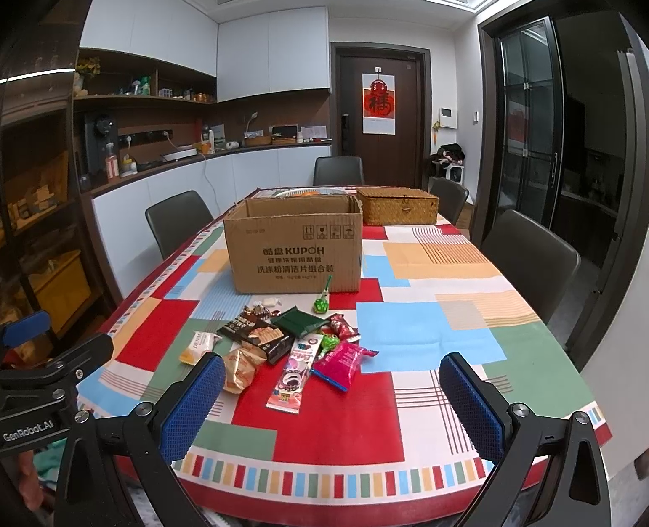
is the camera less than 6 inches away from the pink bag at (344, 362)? no
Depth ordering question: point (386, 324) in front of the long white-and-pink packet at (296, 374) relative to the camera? no
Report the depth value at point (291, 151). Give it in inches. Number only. 83.2
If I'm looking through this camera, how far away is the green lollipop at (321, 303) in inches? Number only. 16.4
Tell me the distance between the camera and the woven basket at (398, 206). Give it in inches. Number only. 30.8
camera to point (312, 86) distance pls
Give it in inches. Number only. 71.7
